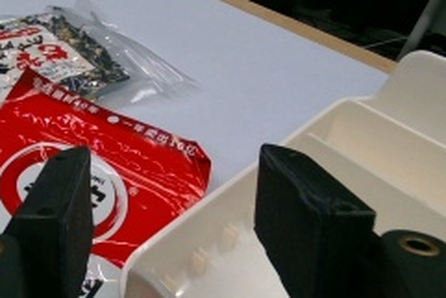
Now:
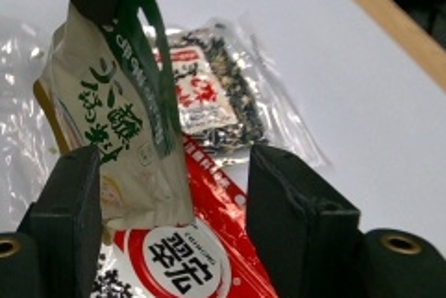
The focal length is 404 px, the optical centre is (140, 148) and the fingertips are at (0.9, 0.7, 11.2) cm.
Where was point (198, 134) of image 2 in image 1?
[58, 83]
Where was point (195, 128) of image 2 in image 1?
[53, 80]
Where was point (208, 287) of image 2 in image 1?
[104, 207]
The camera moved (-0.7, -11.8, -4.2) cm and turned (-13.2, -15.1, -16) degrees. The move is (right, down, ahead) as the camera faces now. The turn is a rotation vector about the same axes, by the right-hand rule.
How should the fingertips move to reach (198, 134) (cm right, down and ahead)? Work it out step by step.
In image 1: (58, 83)
Lens distortion: small
Corrected for the turn = (58, 83) rotated by (13.2, 15.1, 16) degrees = (199, -22)
Parallax in y = -22 - 134 = -156 px
Pixels from centre = -22 - 148 = -170 px
Depth = (focal length × move down - pixels from centre × move ahead) / parallax = (404 × (-11.8) - (-170) × (-4.2)) / (-156) = (-4767.2 - 714) / (-156) = -5481.2 / (-156) = 35.1 cm
Right of the camera = (x - centre x) × depth / focal length = (198 - 140) × 35.1 / 404 = 5.0 cm
Down from the camera = (y - centre y) × depth / focal length = (134 - 148) × 35.1 / 404 = -1.2 cm
Offset = (right, down, depth) - fingertips = (5.0, -1.2, 35.1) - (0.9, 0.7, 11.2) = (4.1, -1.9, 23.9) cm
Between the fingers? no
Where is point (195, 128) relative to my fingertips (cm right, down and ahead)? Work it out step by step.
In image 1: (53, 80)
Lens distortion: small
Corrected for the turn = (53, 80) rotated by (13.2, 15.1, 16) degrees = (194, -27)
Parallax in y = -27 - 128 = -155 px
Pixels from centre = -27 - 148 = -175 px
Depth = (focal length × move down - pixels from centre × move ahead) / parallax = (404 × (-11.8) - (-175) × (-4.2)) / (-155) = (-4767.2 - 735) / (-155) = -5502.2 / (-155) = 35.5 cm
Right of the camera = (x - centre x) × depth / focal length = (195 - 140) × 35.5 / 404 = 4.8 cm
Down from the camera = (y - centre y) × depth / focal length = (128 - 148) × 35.5 / 404 = -1.8 cm
Offset = (right, down, depth) - fingertips = (4.8, -1.8, 35.5) - (0.9, 0.7, 11.2) = (3.9, -2.5, 24.3) cm
Between the fingers? no
